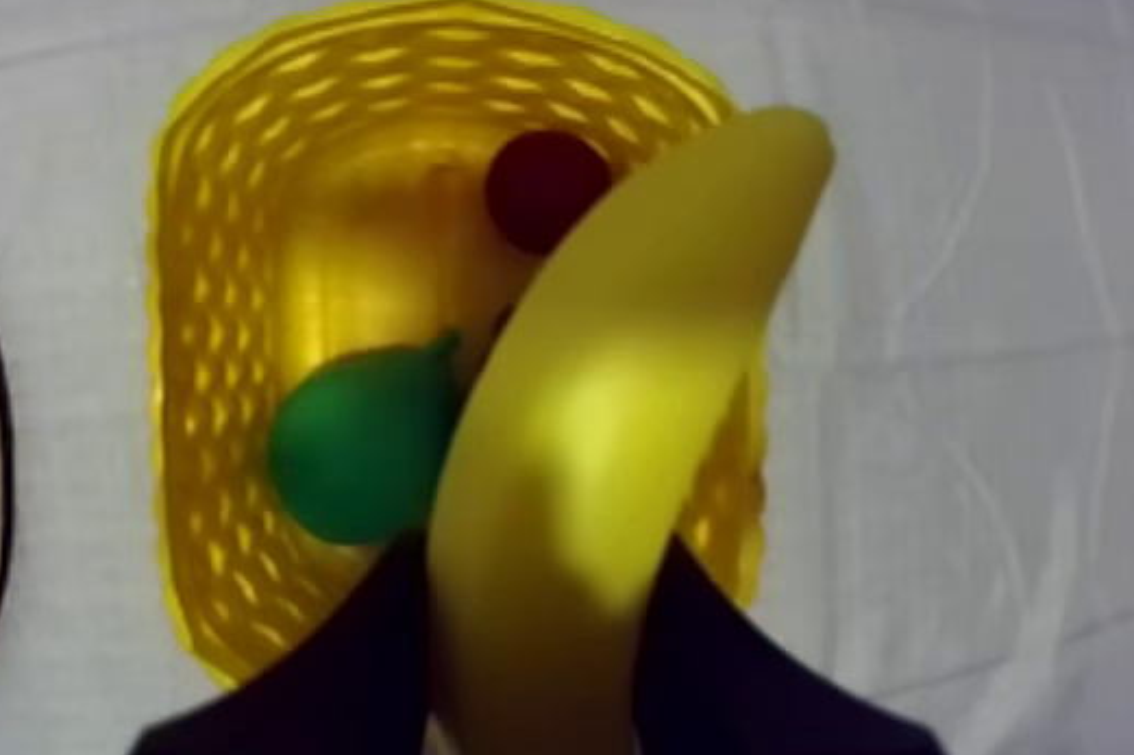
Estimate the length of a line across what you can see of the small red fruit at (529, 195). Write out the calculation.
Real span ≈ 4.6 cm
Opposite edges: (498, 230), (580, 140)
Span in the image = √((580 − 498)² + (230 − 140)²) = 122 px
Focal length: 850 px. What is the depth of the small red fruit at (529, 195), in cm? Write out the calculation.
Depth = focal length × real span ÷ span in the image = 850 × 4.6 ÷ 122 = 32.0 cm
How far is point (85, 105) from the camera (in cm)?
29.9
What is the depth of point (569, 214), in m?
0.30
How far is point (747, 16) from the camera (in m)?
0.34
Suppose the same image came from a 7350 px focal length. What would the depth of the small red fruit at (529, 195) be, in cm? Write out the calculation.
Depth = focal length × real span ÷ span in the image = 7350 × 4.6 ÷ 122 = 277.1 cm
